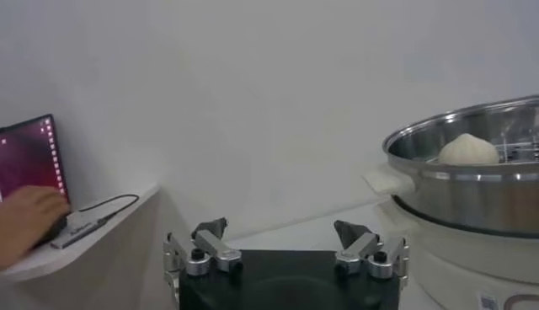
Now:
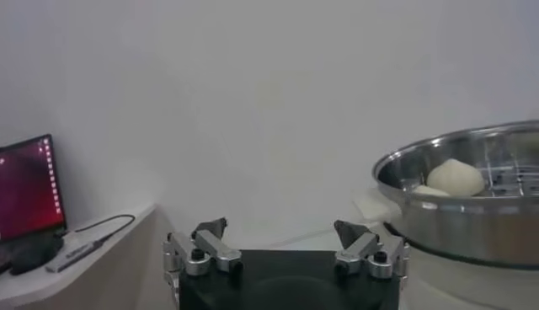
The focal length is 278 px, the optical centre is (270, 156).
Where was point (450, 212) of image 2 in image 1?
[465, 182]
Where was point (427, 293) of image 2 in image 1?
[437, 268]
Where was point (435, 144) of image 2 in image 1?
[449, 119]
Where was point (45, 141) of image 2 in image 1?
[46, 121]
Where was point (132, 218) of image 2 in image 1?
[136, 198]
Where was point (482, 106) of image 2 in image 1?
[495, 83]
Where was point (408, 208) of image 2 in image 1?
[420, 180]
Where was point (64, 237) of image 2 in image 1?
[68, 217]
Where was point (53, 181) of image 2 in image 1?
[56, 161]
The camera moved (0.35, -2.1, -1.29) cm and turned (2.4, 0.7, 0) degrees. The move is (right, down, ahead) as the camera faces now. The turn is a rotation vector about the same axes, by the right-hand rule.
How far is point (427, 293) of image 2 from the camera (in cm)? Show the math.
Same point in image 1: (437, 268)
Lens distortion: small
With the camera's turn undone = (437, 268) rotated by (-2.4, -0.7, 0) degrees = (435, 281)
Parallax in y = 281 - 293 = -12 px
Pixels from centre = 281 - 156 = 125 px
Depth = (focal length * move down - pixels from centre * move ahead) / parallax = (278 * (-2.1) - 125 * (-1.29)) / (-12) = (-583.8 - (-161.25)) / (-12) = -422.55 / (-12) = 35.2 cm
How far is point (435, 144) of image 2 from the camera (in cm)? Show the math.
Same point in image 1: (449, 119)
Lens distortion: small
With the camera's turn undone = (449, 119) rotated by (-2.4, -0.7, 0) degrees = (443, 131)
Parallax in y = 131 - 144 = -13 px
Pixels from centre = 131 - 156 = -25 px
Depth = (focal length * move down - pixels from centre * move ahead) / parallax = (278 * (-2.1) - (-25) * (-1.29)) / (-13) = (-583.8 - 32.25) / (-13) = -616.05 / (-13) = 47.4 cm
